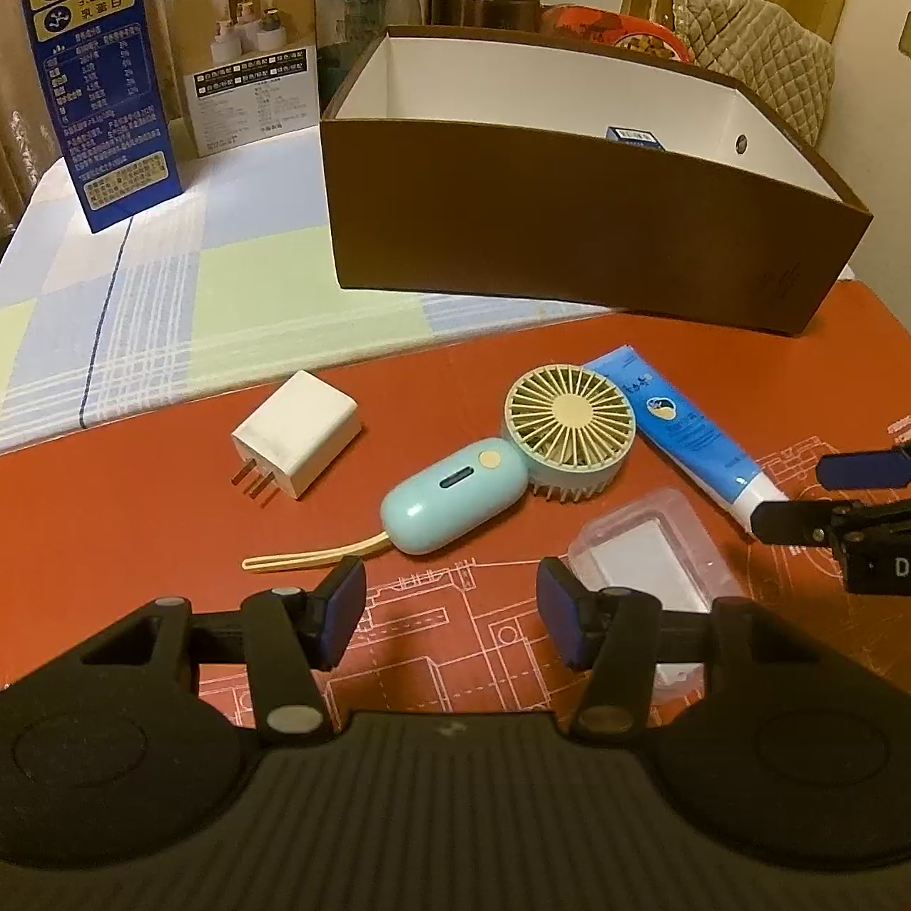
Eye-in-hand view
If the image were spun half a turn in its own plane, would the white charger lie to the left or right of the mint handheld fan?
right
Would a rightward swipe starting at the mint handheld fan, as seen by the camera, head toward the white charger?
no
